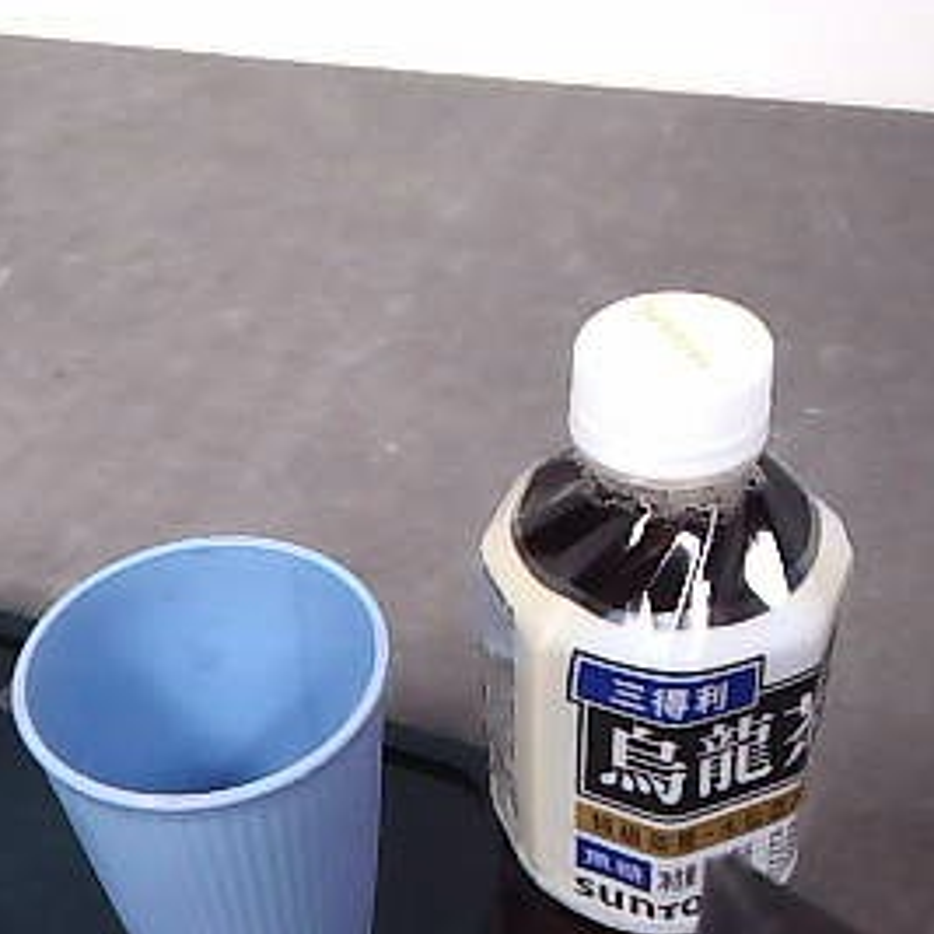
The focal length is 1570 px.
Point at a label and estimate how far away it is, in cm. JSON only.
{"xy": [648, 746], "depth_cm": 26.3}
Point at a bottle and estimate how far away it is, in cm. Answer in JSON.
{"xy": [666, 578], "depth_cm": 25.1}
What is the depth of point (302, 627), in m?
0.38
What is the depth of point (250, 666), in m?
0.39
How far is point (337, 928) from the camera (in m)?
0.36
